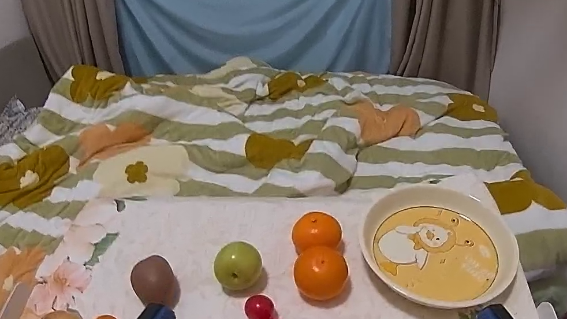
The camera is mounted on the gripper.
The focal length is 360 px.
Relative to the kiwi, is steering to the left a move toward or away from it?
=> Toward
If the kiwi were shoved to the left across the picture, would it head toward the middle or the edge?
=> The edge
